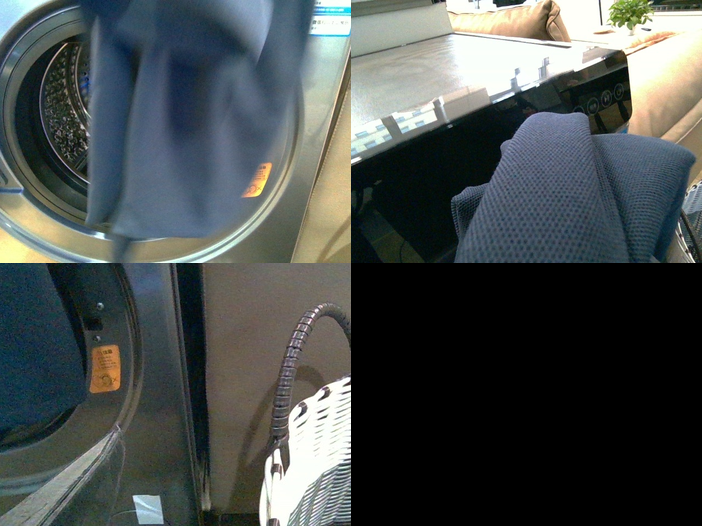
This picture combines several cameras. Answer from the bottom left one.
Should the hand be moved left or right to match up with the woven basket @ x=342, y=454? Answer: right
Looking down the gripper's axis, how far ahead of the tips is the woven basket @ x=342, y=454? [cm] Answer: 17.9
